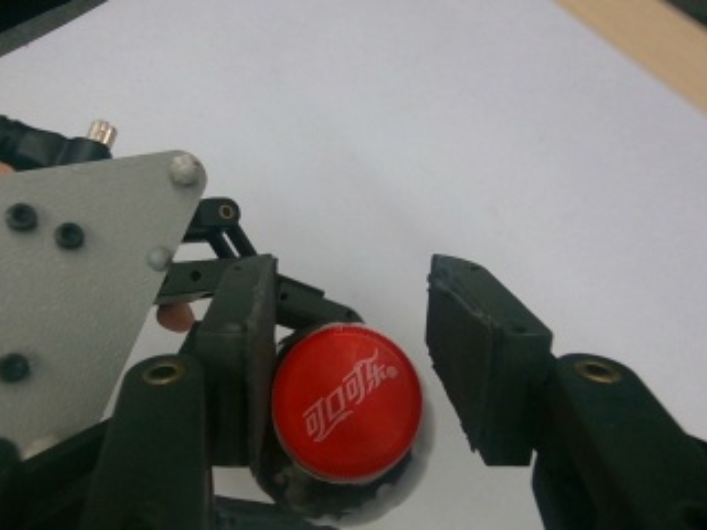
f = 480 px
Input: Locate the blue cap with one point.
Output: Blue cap not found.
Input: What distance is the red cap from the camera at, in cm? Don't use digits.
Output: Nine centimetres.
